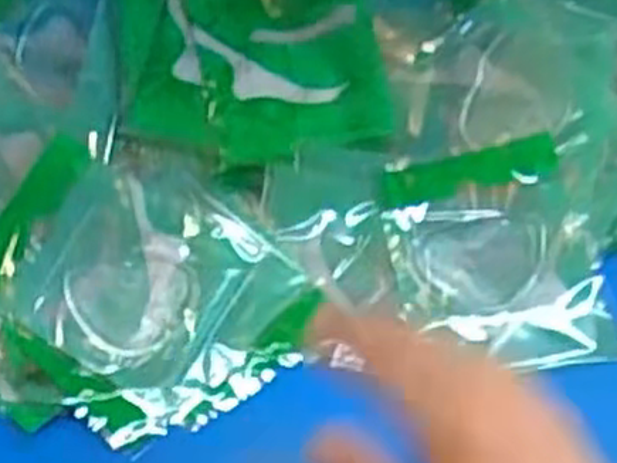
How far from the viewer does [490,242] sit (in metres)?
0.560

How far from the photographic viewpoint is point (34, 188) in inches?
21.58

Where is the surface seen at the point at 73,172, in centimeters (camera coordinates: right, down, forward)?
(-12.8, -3.2, 55.4)

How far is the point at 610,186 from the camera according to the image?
575 millimetres

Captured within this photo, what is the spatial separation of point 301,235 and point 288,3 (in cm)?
13.3

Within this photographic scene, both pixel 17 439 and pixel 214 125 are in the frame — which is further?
pixel 214 125

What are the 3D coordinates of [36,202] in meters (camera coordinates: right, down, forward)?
(-0.147, -0.016, 0.546)

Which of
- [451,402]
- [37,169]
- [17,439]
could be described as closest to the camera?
[451,402]

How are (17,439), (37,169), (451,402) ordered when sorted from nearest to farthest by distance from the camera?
(451,402), (17,439), (37,169)

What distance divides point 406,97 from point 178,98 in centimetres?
12.8

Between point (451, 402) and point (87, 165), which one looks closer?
point (451, 402)

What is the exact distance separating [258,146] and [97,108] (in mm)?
92

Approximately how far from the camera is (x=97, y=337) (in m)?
0.521

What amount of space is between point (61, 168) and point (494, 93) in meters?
0.242

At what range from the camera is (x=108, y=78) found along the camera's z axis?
573 millimetres

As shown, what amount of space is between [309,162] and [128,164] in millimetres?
100

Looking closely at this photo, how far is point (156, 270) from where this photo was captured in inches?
21.26

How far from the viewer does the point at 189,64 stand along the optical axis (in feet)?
1.896

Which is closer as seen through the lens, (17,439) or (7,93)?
(17,439)

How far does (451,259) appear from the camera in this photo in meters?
0.557

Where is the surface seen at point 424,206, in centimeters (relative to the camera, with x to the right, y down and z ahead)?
(6.4, -1.3, 56.9)

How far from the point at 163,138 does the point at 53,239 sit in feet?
0.273

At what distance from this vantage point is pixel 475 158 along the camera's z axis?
0.575 metres
